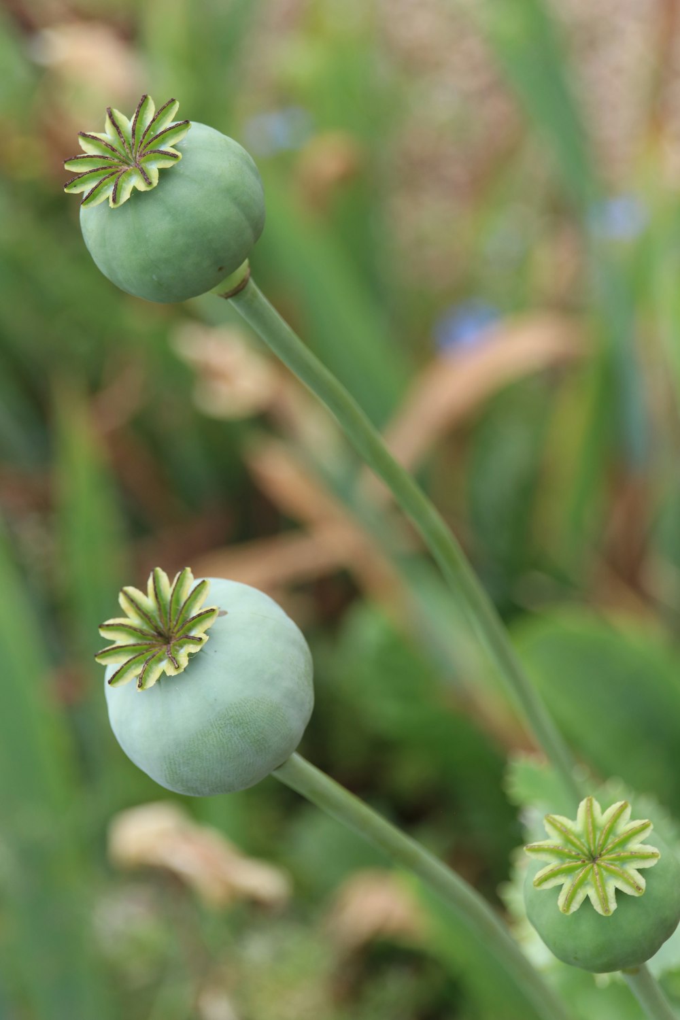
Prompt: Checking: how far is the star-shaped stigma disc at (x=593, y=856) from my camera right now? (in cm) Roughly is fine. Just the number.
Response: 28

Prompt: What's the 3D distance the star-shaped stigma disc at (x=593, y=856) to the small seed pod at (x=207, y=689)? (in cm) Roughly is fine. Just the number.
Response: 7

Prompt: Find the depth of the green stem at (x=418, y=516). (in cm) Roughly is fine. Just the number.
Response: 32

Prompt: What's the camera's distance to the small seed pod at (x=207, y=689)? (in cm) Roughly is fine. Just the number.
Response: 28

